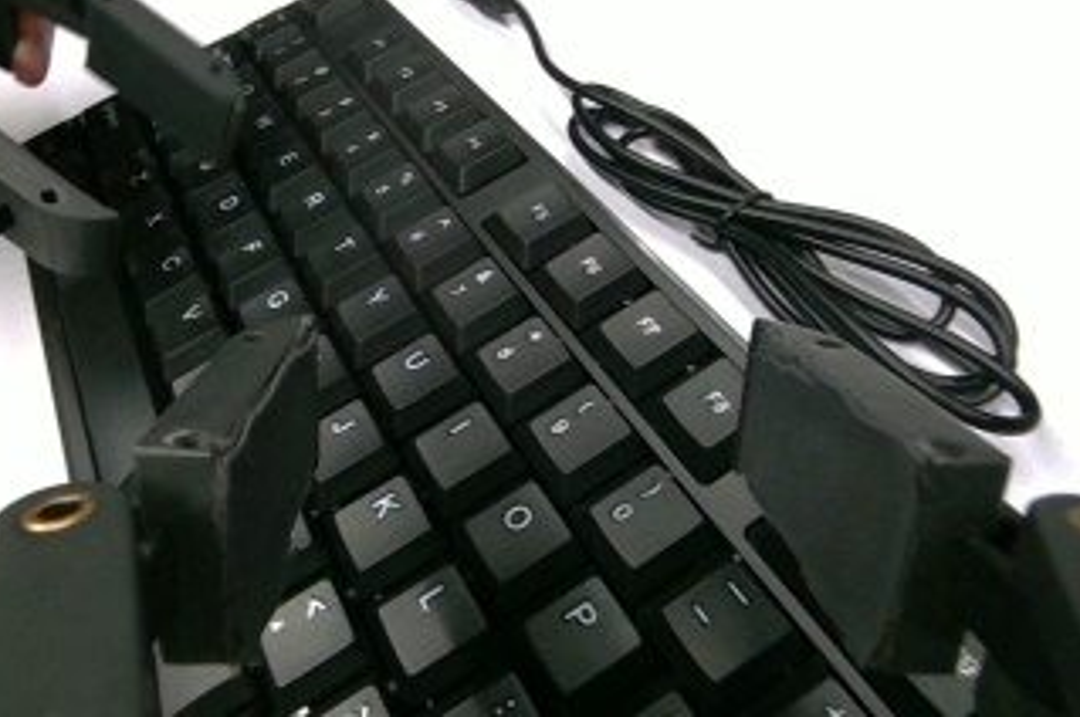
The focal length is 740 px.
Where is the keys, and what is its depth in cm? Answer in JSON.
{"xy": [499, 370], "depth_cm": 14.0}
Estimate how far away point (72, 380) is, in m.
0.169
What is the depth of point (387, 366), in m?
0.146
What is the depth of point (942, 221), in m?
0.163
